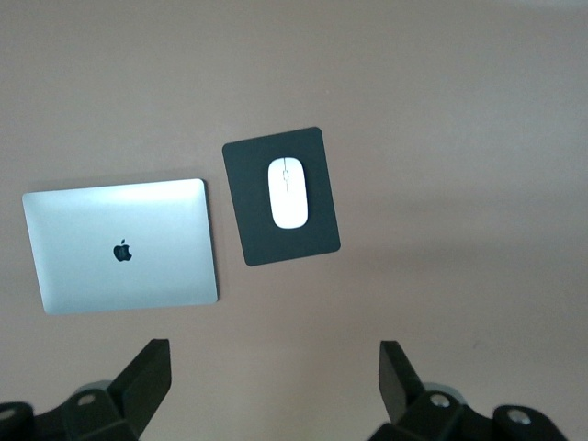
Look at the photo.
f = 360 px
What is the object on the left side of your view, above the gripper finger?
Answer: It is a closed laptop with an apple logo on its lid.
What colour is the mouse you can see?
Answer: White
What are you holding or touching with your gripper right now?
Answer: Nothing
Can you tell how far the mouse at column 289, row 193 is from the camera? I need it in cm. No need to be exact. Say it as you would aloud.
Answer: fifty-seven centimetres
